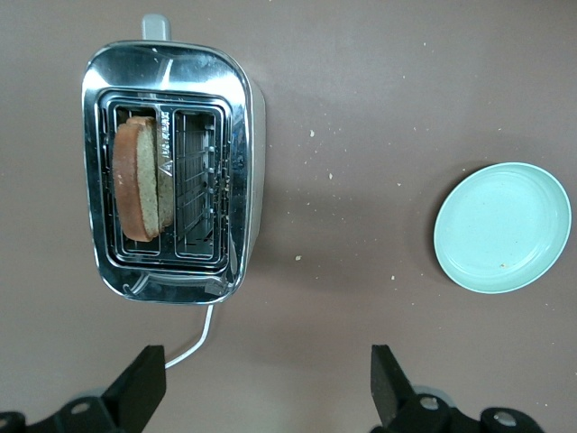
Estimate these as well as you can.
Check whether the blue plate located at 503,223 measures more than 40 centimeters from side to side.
nope

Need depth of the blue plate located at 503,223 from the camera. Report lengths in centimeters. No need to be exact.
approx. 52 centimeters

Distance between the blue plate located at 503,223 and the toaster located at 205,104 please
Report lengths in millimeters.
approx. 457 millimeters

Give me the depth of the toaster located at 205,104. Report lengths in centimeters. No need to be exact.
approx. 30 centimeters

